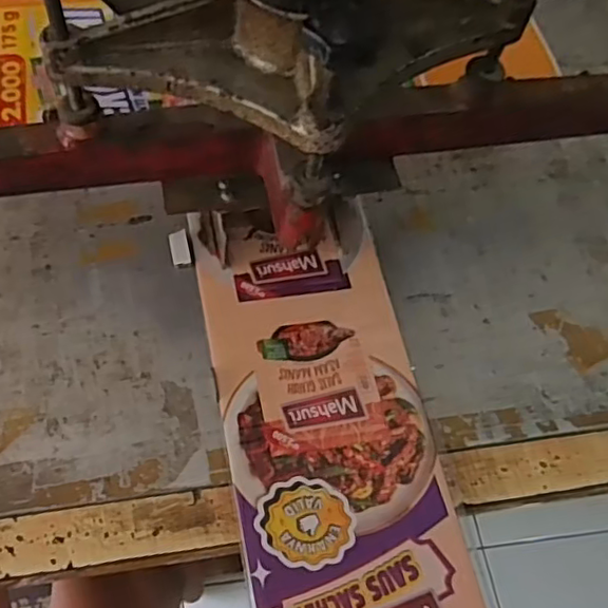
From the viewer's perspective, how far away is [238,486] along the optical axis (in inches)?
14.12

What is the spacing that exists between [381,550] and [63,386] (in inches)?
8.55

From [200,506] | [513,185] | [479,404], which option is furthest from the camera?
[513,185]

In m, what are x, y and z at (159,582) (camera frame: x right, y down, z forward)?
(-0.187, 0.362, 0.753)

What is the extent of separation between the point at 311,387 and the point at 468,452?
0.105 m

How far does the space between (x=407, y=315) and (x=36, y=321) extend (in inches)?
9.77

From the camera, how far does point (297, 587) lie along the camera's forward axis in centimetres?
33.2

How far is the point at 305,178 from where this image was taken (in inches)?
14.07

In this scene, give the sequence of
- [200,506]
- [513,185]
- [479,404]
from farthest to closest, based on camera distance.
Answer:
[513,185] → [479,404] → [200,506]

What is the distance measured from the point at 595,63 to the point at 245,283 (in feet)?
1.248

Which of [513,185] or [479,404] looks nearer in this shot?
[479,404]

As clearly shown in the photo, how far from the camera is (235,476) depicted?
361 mm

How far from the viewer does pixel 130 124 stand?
38.0 centimetres

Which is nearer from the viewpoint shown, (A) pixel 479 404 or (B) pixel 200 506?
(B) pixel 200 506

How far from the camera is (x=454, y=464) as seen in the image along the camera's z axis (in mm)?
396

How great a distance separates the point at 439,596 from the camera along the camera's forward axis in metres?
0.340

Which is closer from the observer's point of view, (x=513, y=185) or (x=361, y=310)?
(x=361, y=310)

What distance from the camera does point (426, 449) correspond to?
0.390 m

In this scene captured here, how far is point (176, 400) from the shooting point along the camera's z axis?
0.387 meters

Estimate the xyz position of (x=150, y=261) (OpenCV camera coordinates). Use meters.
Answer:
(-0.109, -0.025, 0.440)

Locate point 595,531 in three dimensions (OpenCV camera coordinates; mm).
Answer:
(598, 488, 1341)

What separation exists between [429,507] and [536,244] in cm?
22.3

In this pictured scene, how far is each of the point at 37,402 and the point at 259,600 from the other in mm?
180
